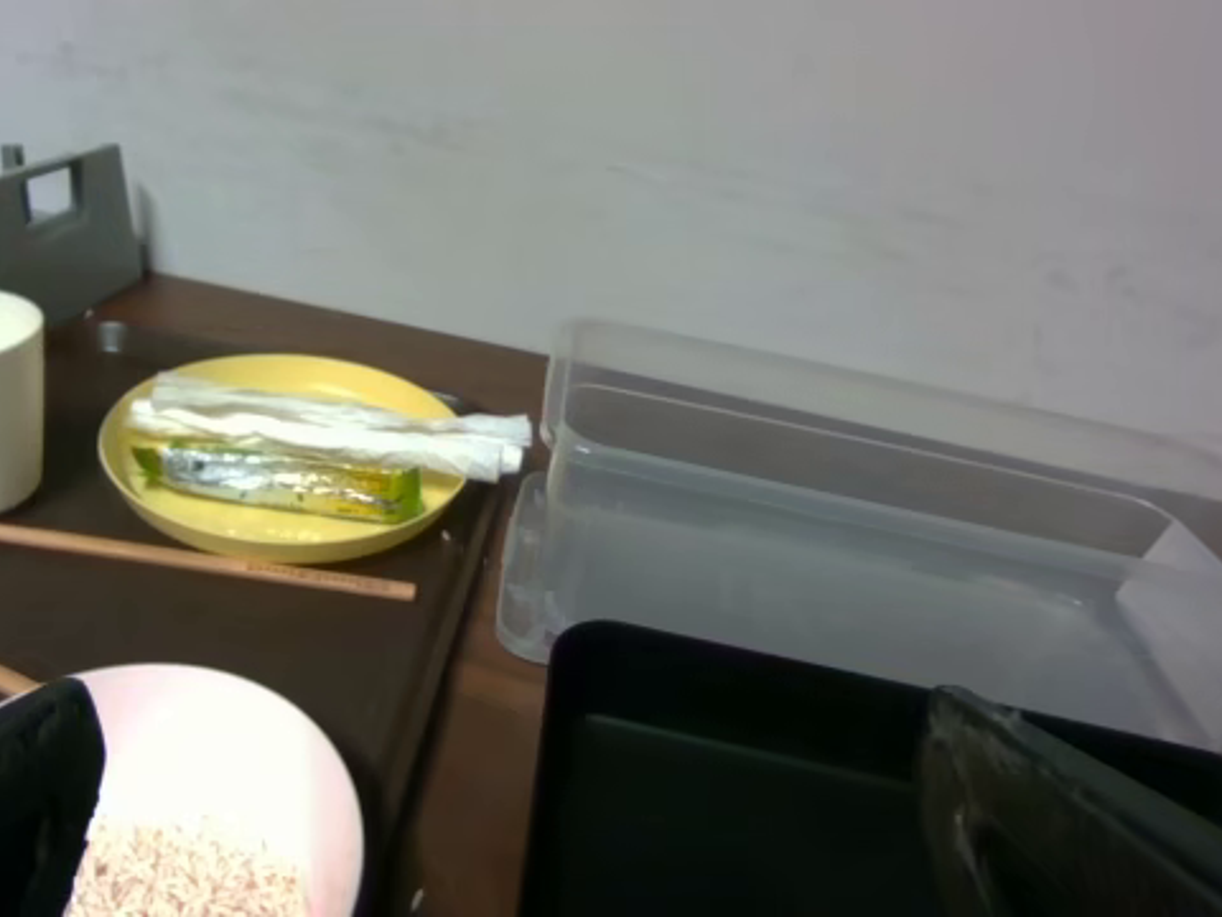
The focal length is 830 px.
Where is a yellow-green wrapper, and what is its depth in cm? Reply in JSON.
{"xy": [258, 480], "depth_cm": 37.9}
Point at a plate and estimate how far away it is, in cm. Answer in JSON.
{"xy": [258, 533], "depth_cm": 37.8}
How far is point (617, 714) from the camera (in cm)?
32.2
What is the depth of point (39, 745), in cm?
8.7
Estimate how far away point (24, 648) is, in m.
0.30
